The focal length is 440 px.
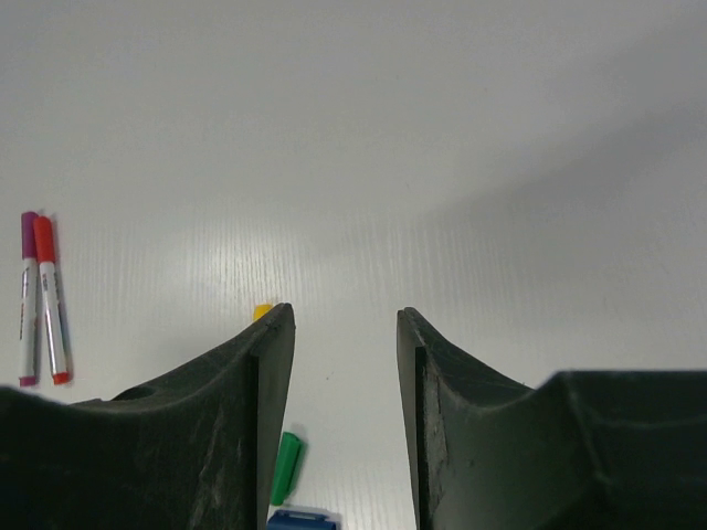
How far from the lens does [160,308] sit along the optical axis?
317mm

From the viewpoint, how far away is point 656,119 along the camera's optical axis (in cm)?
24.6

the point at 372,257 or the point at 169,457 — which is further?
the point at 372,257

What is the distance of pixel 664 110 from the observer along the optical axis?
245mm

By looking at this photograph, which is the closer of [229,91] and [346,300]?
[346,300]

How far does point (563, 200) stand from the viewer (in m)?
0.252

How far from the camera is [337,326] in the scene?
0.276 metres

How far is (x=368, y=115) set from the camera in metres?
0.300

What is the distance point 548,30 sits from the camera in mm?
275

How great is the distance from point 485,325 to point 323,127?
17.5 centimetres

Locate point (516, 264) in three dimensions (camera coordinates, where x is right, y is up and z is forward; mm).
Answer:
(90, -2, 252)

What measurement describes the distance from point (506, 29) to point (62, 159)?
378mm

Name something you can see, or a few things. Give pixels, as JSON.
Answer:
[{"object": "yellow cap", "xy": [262, 313]}]

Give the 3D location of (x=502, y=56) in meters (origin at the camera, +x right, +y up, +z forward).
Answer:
(0.091, 0.133, 0.280)

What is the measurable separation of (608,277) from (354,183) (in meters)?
0.163

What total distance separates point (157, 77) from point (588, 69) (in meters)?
0.331

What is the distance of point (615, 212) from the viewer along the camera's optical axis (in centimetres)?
24.2

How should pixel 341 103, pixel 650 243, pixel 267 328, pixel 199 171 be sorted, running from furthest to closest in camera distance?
pixel 199 171
pixel 341 103
pixel 650 243
pixel 267 328
